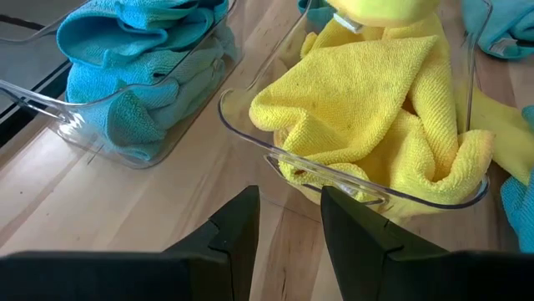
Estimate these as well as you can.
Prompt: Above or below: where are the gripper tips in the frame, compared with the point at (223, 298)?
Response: Above.

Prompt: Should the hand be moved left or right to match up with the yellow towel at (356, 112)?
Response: Right.

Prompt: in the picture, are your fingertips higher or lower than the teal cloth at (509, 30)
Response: Lower.

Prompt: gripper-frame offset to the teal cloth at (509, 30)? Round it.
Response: 12 inches to the right, then 3 inches up, then 12 inches forward.

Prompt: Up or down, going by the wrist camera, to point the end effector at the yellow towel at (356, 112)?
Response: Up.

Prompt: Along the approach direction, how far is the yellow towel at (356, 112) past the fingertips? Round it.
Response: Around 4 inches.

